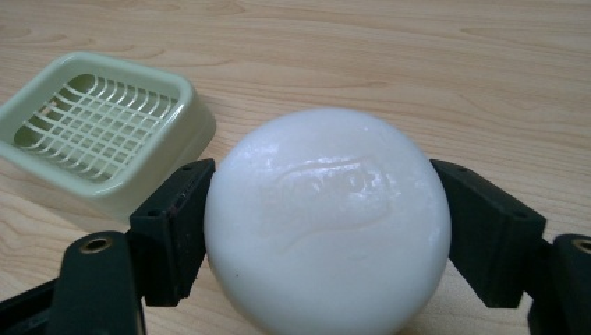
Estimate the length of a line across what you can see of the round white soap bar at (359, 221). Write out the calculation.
Physical size: about 6.0 cm
Edge pixels: (205, 221), (449, 221)
Size in the image = 449 - 205 = 244 px
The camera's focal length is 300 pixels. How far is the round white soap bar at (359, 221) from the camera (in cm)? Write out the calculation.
Distance from the camera = focal length * physical size / size in the image = 300 * 6.0 / 244 = 7.4 cm
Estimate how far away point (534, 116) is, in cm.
16.7
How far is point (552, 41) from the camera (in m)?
0.193
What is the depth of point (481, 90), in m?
0.181
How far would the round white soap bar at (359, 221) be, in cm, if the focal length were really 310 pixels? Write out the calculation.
Distance from the camera = focal length * physical size / size in the image = 310 * 6.0 / 244 = 7.6 cm
